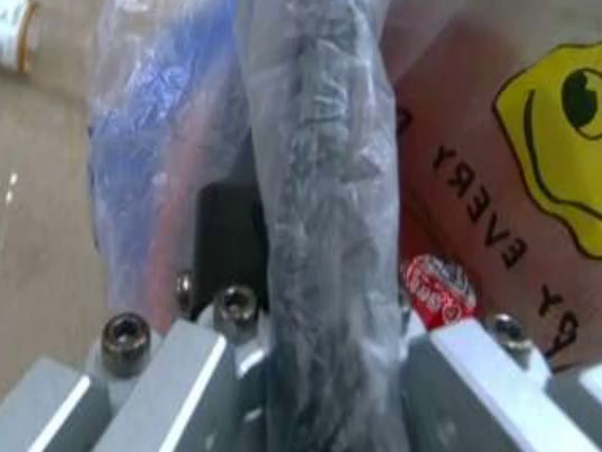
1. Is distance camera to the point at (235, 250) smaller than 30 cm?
yes
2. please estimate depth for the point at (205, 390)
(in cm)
8.3 cm
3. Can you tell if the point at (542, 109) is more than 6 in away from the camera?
yes
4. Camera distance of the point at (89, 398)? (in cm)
8.3 cm
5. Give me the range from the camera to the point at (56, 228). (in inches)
17.9 in
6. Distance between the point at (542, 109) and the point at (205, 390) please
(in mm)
173 mm
